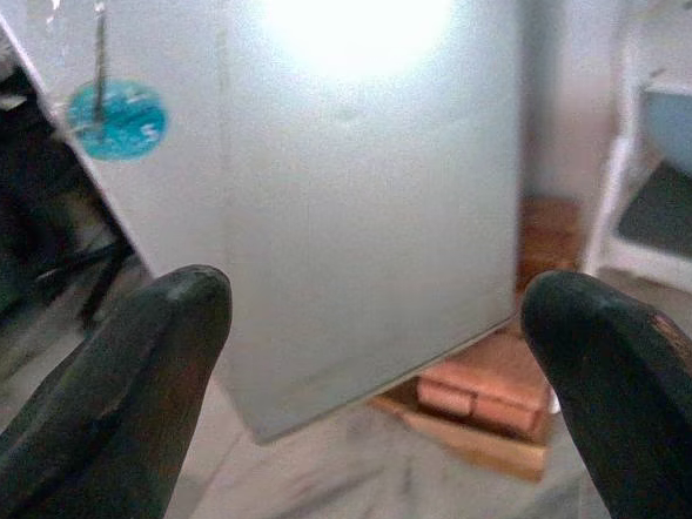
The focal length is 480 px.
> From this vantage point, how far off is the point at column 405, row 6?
446 millimetres, roughly.
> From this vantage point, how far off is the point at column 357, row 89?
466 millimetres, roughly.
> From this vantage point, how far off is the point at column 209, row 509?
900 millimetres, roughly.
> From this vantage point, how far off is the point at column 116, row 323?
72 millimetres, roughly.
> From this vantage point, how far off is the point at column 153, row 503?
73 millimetres, roughly.
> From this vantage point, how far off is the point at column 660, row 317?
72 millimetres, roughly.
